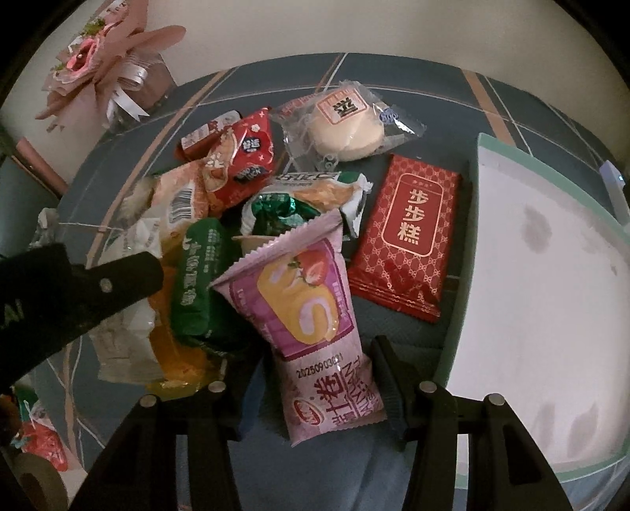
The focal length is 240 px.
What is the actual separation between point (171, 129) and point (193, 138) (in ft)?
0.421

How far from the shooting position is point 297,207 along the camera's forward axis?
115 millimetres

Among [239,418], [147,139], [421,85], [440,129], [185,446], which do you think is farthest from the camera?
[147,139]

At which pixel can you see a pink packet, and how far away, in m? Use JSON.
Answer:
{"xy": [311, 314], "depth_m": 0.090}

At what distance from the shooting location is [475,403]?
6.6cm

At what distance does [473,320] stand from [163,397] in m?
0.185

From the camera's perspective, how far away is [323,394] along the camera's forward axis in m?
0.093

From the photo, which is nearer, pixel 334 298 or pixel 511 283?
pixel 334 298

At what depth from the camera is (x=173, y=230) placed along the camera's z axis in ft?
0.459

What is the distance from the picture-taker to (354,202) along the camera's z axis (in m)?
0.114

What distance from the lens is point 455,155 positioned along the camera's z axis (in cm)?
16.4

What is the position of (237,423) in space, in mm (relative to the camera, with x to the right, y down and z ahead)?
(-26, 46, 62)

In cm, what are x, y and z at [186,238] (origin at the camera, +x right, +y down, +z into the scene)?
(-7.8, -2.2, 12.7)

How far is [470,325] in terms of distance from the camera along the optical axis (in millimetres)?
120

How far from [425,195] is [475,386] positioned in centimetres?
12.4

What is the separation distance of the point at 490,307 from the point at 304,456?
0.464ft

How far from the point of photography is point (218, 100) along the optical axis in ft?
0.849

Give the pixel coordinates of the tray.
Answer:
[551,251]

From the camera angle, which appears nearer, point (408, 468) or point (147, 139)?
point (408, 468)
